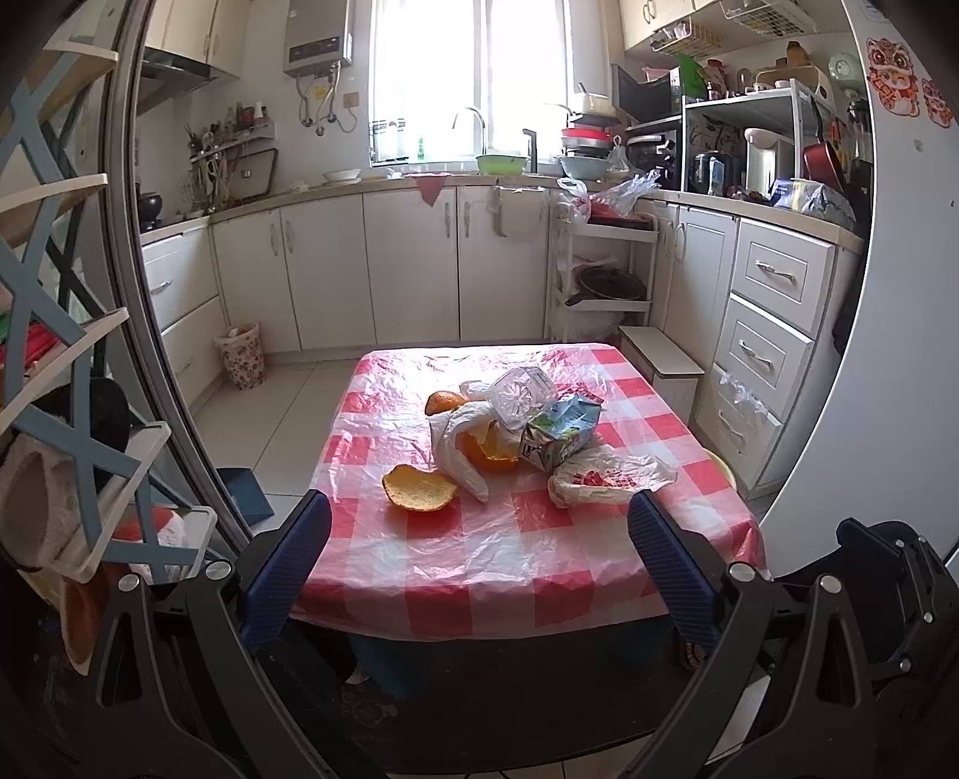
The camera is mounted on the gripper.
Operator: Camera-to-blue drink carton @ 560,434 range? I need it in inches.
Robot: Around 15.6 inches.
Operator: Let me check the distance from the patterned bin @ 241,356 to the blue drink carton @ 560,434. I need it in inches.
Robot: Around 57.0 inches.
Operator: Give me the width of the blue drink carton @ 560,434, please. I need it in inches.
Robot: Around 2.7 inches.
Operator: Given the red-checked plastic cloth @ 510,550 and the patterned bin @ 241,356, return the one farther from the camera.
Robot: The patterned bin.
